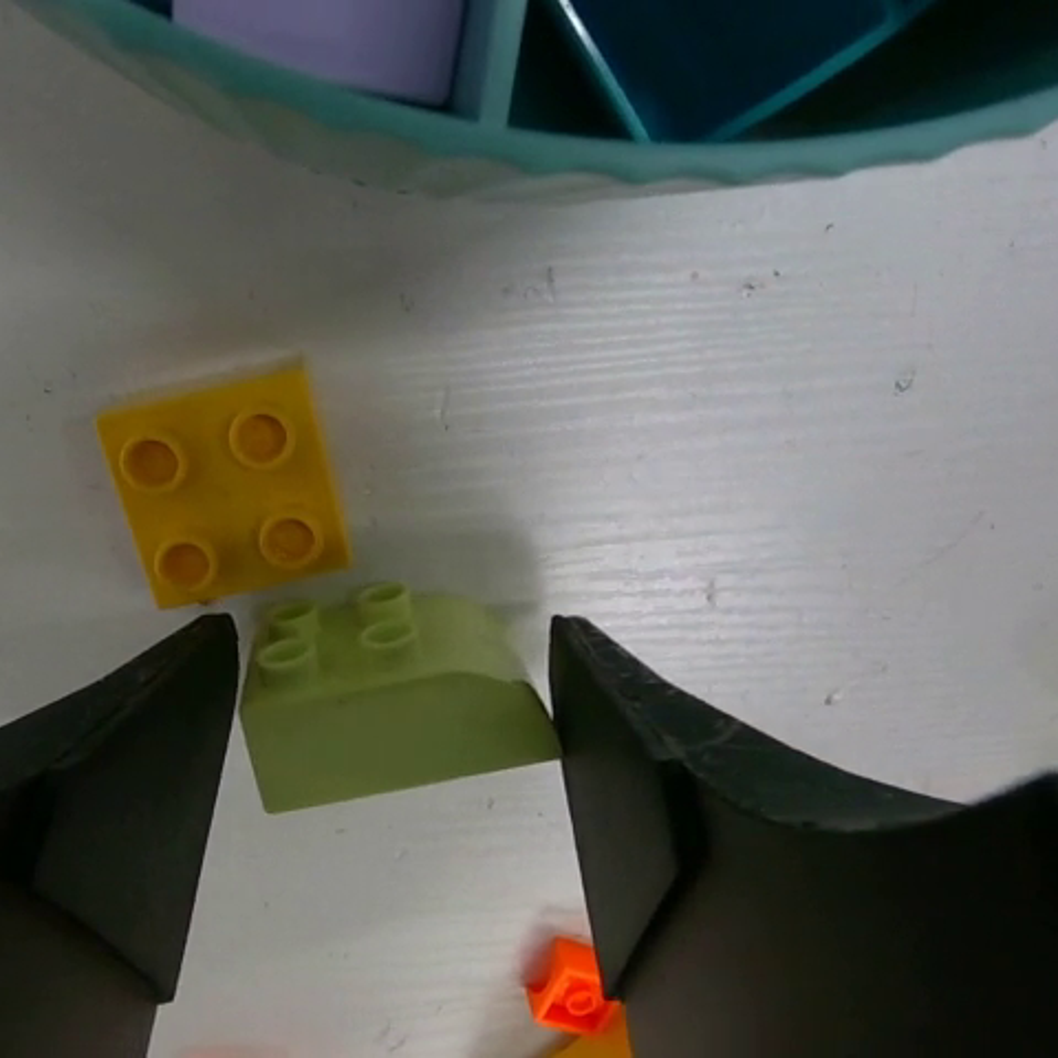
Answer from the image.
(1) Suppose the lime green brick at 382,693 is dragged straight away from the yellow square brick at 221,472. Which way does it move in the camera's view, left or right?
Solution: right
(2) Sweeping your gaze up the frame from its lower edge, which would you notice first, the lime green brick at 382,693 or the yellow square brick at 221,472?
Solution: the lime green brick
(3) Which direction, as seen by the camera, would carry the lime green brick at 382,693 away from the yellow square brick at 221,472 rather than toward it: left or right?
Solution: right
